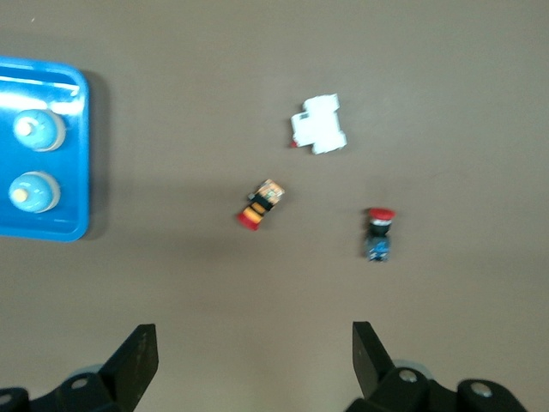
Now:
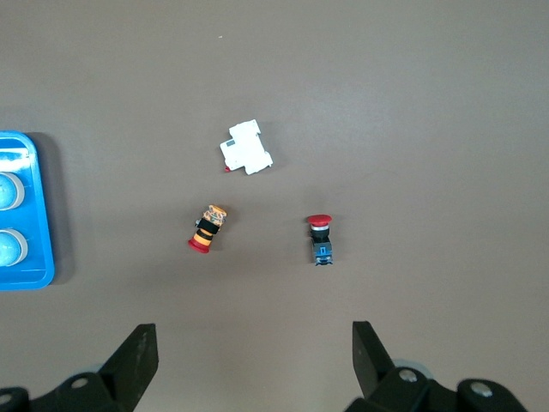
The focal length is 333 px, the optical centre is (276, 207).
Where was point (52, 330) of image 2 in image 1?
[73, 288]
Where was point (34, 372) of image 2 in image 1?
[47, 329]
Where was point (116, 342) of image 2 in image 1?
[139, 310]
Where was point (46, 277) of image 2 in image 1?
[77, 231]
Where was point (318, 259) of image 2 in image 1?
[373, 255]
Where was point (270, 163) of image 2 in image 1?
[342, 145]
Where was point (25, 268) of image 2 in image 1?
[55, 217]
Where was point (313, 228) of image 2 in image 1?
[373, 222]
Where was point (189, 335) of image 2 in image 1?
[218, 314]
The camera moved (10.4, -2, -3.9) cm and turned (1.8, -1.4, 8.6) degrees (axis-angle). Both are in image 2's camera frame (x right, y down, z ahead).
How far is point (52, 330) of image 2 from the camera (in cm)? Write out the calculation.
Match in image 1: (73, 288)
Lens distortion: small
Corrected for the turn = (73, 288) rotated by (-1.8, 1.4, -8.6) degrees = (97, 327)
Parallax in x = 97 - 52 = 45 px
Pixels from centre = 97 - 276 = -179 px
Depth = (focal length * move right - pixels from centre * move ahead) / parallax = (333 * 10.4 - (-179) * (-3.9)) / 45 = (3463.2 - 698.1) / 45 = 2765.1 / 45 = 61.4 cm
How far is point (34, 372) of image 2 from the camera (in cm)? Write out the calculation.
Match in image 1: (47, 329)
Lens distortion: small
Corrected for the turn = (47, 329) rotated by (-1.8, 1.4, -8.6) degrees = (77, 371)
Parallax in x = 77 - 34 = 43 px
Pixels from centre = 77 - 276 = -199 px
Depth = (focal length * move right - pixels from centre * move ahead) / parallax = (333 * 10.4 - (-199) * (-3.9)) / 43 = (3463.2 - 776.1) / 43 = 2687.1 / 43 = 62.5 cm
